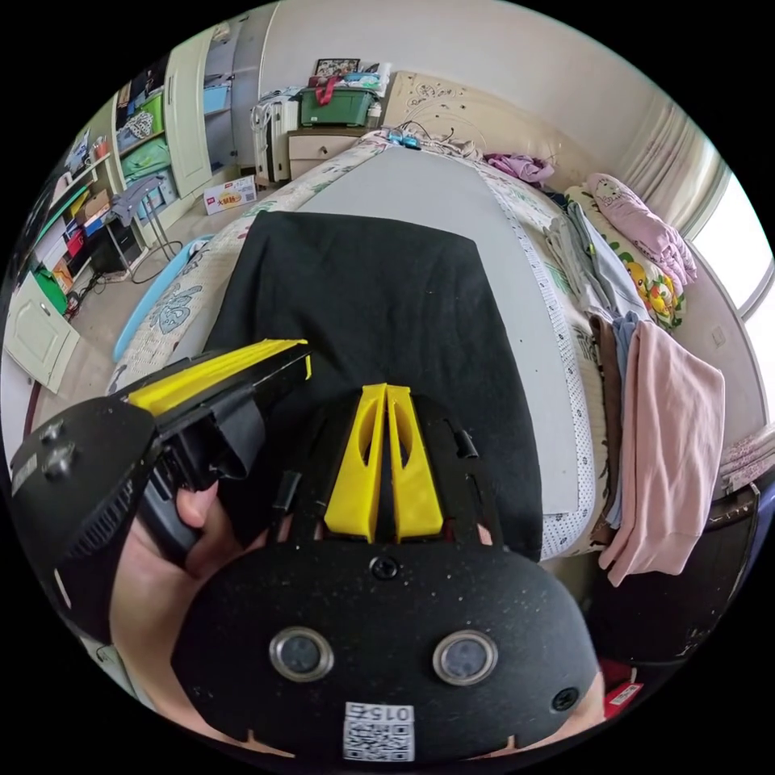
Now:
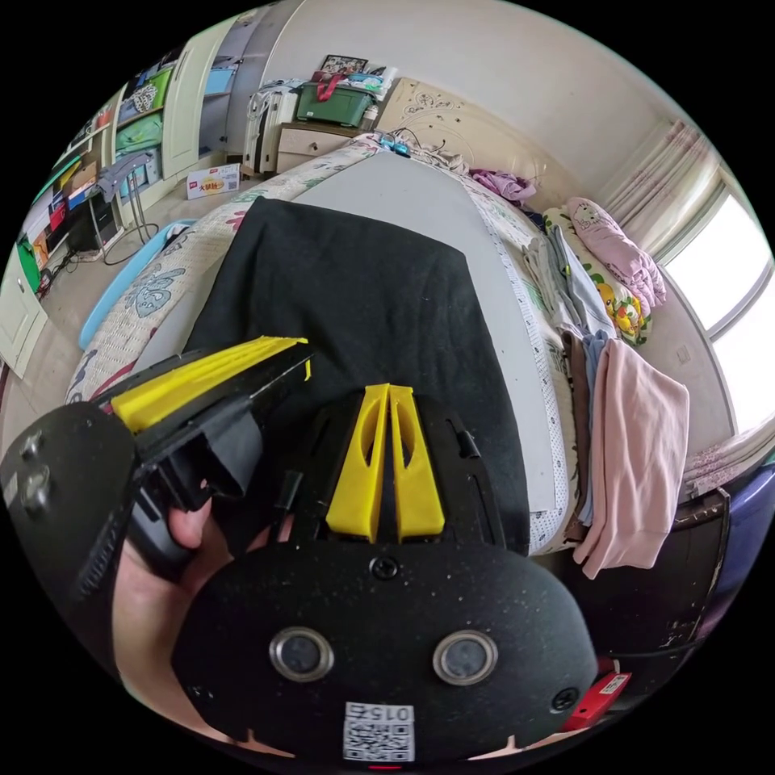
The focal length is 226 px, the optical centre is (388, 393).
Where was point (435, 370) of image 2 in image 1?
[439, 365]
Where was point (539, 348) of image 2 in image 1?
[564, 335]
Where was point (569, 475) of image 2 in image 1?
[597, 472]
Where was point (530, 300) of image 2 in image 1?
[554, 284]
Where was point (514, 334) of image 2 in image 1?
[535, 322]
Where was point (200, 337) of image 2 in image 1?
[213, 346]
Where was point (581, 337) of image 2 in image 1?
[611, 320]
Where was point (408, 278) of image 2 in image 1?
[411, 273]
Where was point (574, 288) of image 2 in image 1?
[600, 268]
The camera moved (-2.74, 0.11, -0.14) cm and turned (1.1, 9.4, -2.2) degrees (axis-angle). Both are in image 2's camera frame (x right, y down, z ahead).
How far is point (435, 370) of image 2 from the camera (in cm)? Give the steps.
Same point in image 1: (439, 365)
Lens distortion: small
Corrected for the turn = (439, 365) rotated by (-1.1, -9.4, 2.2) degrees = (402, 371)
Disparity in x = 402 − 435 = -33 px
Pixels from centre = 402 − 388 = 14 px
Depth = (focal length × move right − pixels from centre × move ahead) / disparity = (226 × (-2.74) − 14 × (-0.14)) / (-33) = (-619.24 − (-1.96)) / (-33) = -617.28 / (-33) = 18.7 cm
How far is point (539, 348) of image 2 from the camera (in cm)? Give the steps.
Same point in image 1: (564, 335)
Lens distortion: too large to triangulate
Depth by eye ≈ 32.8 cm
